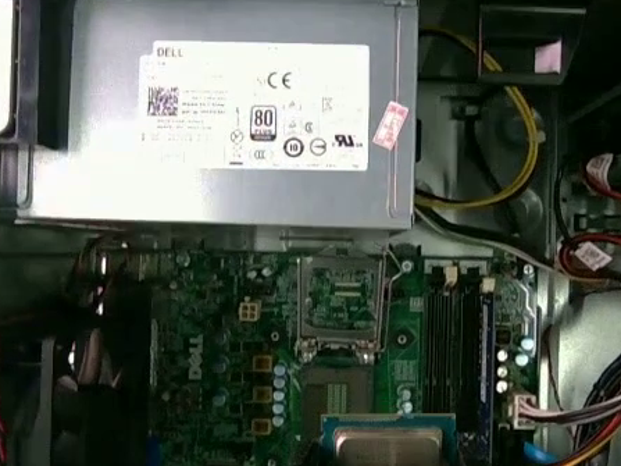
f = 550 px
Report the depth value at the socket at 336,392. Measure in cm. Answer missing if you can't see it.

approx. 32.0 centimetres

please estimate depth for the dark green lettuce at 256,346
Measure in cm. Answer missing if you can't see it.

missing

